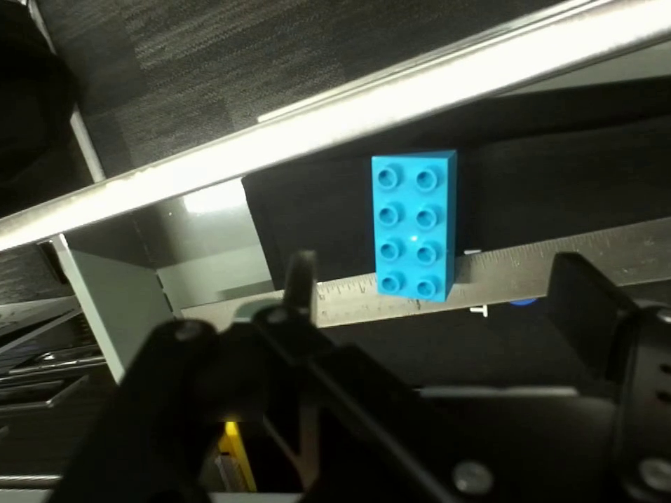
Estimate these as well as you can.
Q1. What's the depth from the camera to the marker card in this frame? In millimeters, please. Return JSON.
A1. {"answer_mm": null}

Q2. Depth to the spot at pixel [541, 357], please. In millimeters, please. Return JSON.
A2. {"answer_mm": 249}

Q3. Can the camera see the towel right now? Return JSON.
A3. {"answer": false}

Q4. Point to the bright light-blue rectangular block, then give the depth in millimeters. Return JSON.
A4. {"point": [410, 228], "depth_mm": 226}

